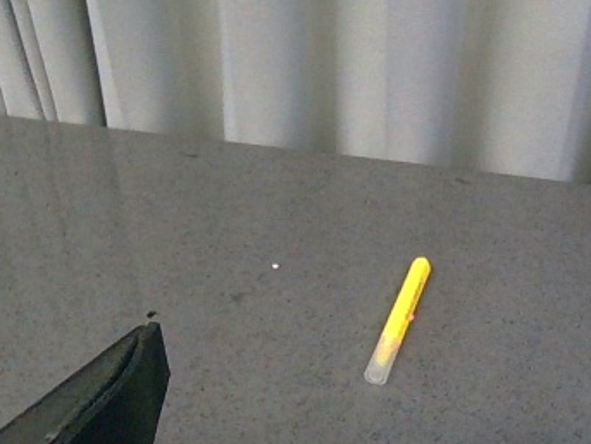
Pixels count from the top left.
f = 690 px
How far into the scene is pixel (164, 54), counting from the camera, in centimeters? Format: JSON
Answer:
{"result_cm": 73.5}
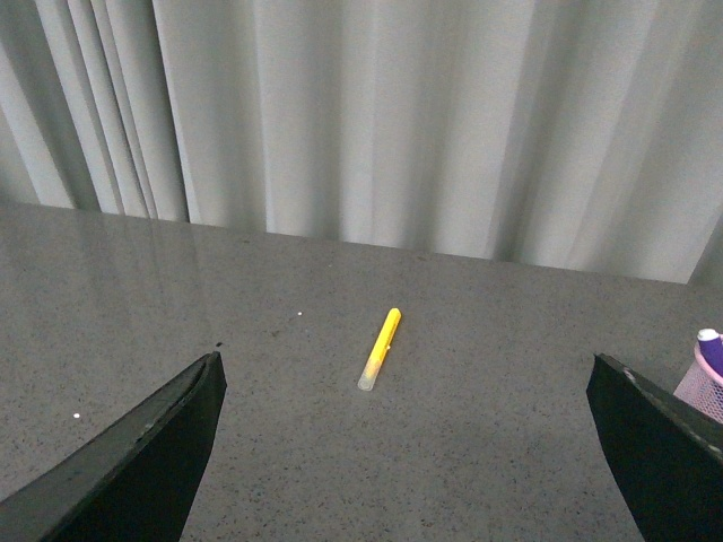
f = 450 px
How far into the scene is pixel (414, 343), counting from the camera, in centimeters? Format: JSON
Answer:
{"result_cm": 52.0}
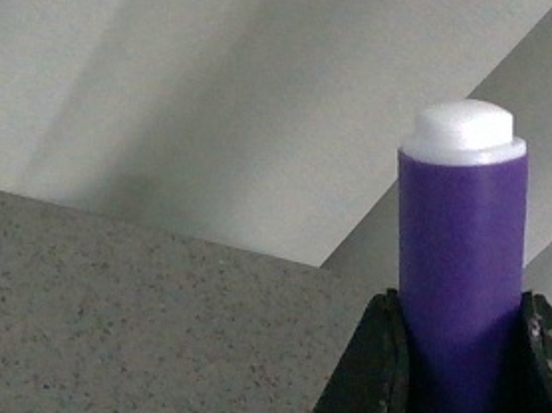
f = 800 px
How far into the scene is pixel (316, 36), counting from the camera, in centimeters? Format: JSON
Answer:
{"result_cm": 37.5}
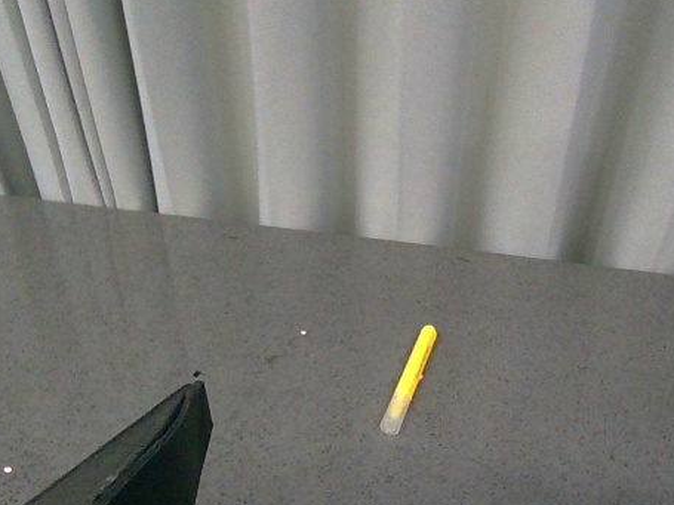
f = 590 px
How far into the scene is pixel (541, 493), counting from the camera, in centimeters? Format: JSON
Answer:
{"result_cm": 38.7}
